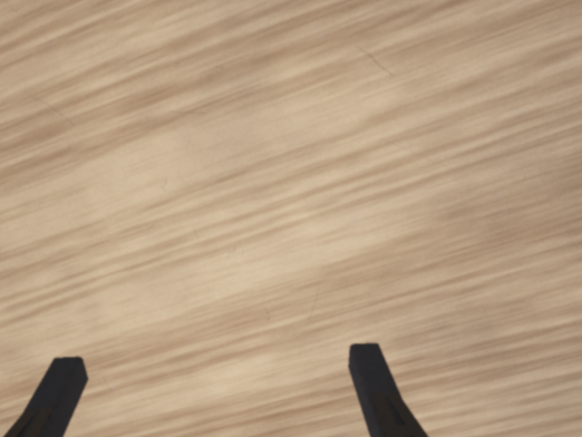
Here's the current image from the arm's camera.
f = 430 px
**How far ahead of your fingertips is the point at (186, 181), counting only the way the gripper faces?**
8.4 cm

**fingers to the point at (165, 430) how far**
11.9 cm

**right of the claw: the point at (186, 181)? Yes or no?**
no

